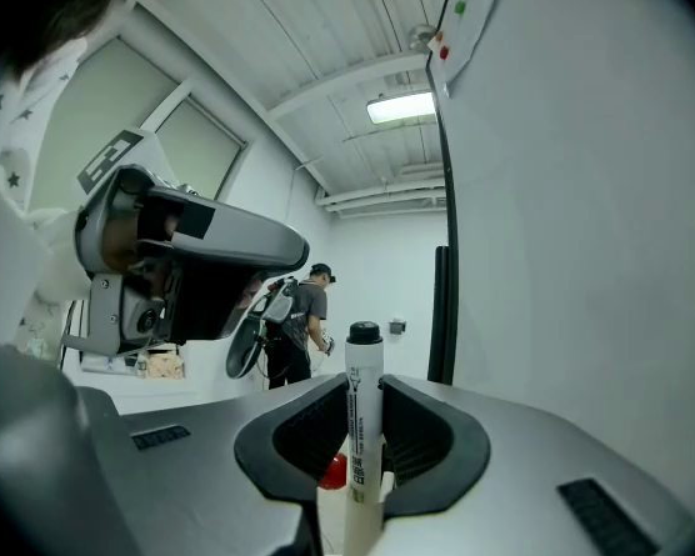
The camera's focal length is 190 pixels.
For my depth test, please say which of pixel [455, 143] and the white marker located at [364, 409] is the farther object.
Pixel [455, 143]
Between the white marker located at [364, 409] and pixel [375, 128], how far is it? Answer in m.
2.251 m
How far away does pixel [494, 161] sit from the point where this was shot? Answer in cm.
13.0 cm
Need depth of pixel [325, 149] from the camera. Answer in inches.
78.1 in
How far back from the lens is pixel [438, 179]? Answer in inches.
69.7 in
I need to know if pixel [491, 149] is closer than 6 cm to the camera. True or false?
False
